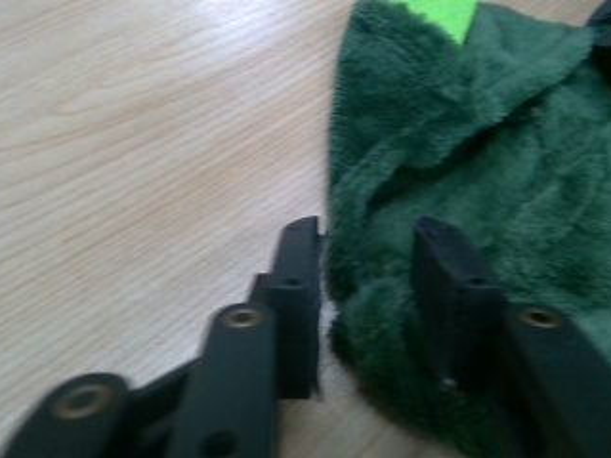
- Estimate the camera's range to the garment @ (531, 191). (Unit: cm) A rough figure will do. Spell it out.
- Ten centimetres.
- For the spot at (564, 84) and the spot at (440, 292), which is farther from the camera?
- The spot at (564, 84).
- So how far away from us is the spot at (560, 88) in this picture in cm? A rough figure will do. Spell it out.
- Twelve centimetres.
- How much more distant from the viewpoint is the spot at (375, 46) than the spot at (470, 418) in cm? A rough figure will do. Spell it out.
- Four centimetres.
- How far are the garment @ (531, 191) and the spot at (440, 292) from each other in cm? A rough figure will do. Spell it out.
- Five centimetres.
